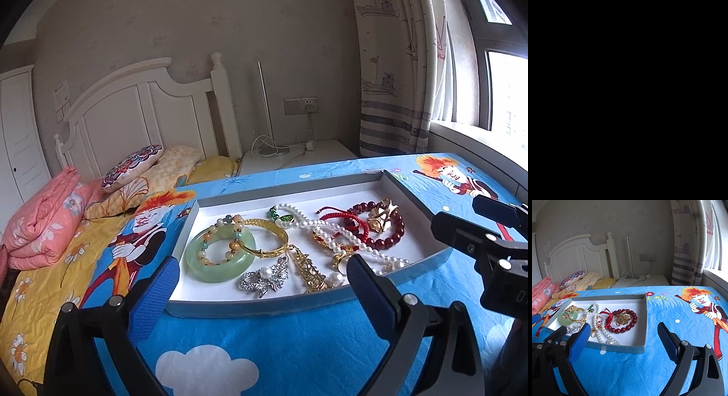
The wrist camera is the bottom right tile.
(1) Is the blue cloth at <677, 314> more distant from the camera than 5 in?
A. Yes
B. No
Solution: A.
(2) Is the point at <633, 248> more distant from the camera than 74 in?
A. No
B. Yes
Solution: A.
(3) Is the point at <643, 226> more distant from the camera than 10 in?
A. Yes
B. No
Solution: A.
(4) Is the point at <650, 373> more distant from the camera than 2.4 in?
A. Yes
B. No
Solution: A.
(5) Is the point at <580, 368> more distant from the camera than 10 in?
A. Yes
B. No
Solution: B.
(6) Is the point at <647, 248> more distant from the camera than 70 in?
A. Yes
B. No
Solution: B.
